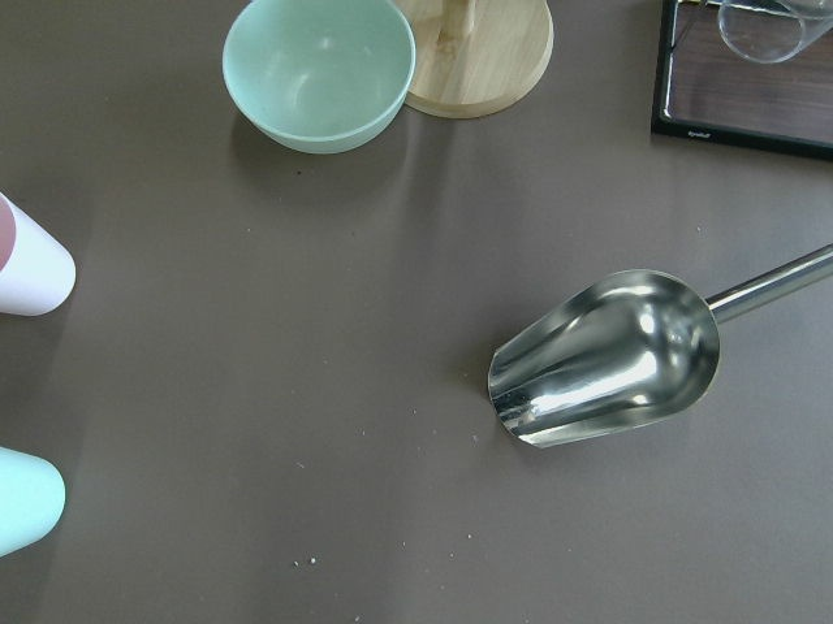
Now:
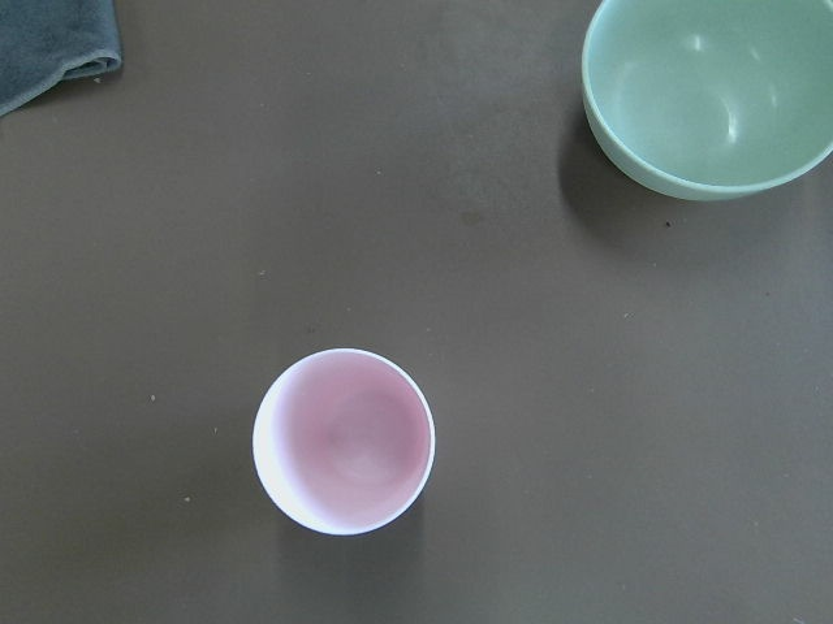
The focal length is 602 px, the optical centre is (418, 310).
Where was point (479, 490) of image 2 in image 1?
[103, 334]
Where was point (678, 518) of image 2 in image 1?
[238, 377]
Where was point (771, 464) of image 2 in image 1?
[316, 352]
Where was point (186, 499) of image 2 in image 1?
out of view
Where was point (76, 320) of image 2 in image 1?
out of view
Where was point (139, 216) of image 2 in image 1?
out of view
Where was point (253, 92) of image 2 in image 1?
[35, 27]
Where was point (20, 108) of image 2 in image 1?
out of view
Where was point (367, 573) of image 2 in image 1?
[3, 378]
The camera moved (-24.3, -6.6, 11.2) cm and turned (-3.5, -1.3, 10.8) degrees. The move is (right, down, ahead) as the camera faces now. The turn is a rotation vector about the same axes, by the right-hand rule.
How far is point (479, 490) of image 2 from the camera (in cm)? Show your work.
In image 1: (103, 334)
Lens distortion: small
Without the rotation = (103, 334) rotated by (3.5, 1.3, -10.8) degrees = (128, 354)
Shift in x = 128 - 479 = -351 px
Pixels from centre = 128 - 418 = -290 px
Depth = (focal length × move right - pixels from centre × move ahead) / shift = (602 × (-24.3) - (-290) × 11.2) / (-351) = (-14628.6 - (-3248)) / (-351) = -11380.6 / (-351) = 32.4 cm
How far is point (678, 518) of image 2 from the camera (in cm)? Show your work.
In image 1: (238, 377)
Lens distortion: small
Without the rotation = (238, 377) rotated by (3.5, 1.3, -10.8) degrees = (266, 371)
Shift in x = 266 - 678 = -412 px
Pixels from centre = 266 - 418 = -152 px
Depth = (focal length × move right - pixels from centre × move ahead) / shift = (602 × (-24.3) - (-152) × 11.2) / (-412) = (-14628.6 - (-1702.4)) / (-412) = -12926.2 / (-412) = 31.4 cm
